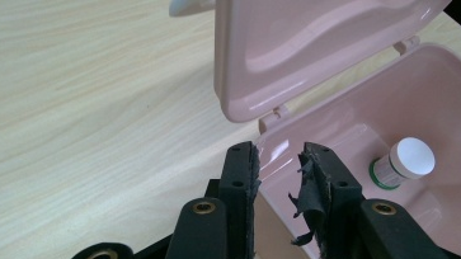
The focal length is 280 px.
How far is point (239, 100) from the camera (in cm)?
16.3
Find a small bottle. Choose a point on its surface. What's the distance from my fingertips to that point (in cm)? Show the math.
Where the fingertips would meet: pixel (278, 170), depth ≈ 11.4 cm
Small bottle: pixel (407, 163), depth ≈ 26.4 cm
Forward = object depth − fingertip depth = 26.4 − 11.4 = 15.0 cm
Right of the fingertips ≈ 13.7 cm
Down from the fingertips ≈ 0.3 cm
Total distance = √(forward² + right² + down²) = √(15.0² + 13.7² + 0.3²) = 20.3 cm
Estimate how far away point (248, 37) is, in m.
0.13
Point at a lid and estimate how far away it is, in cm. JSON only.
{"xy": [290, 41], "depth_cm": 15.7}
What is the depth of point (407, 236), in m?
0.06
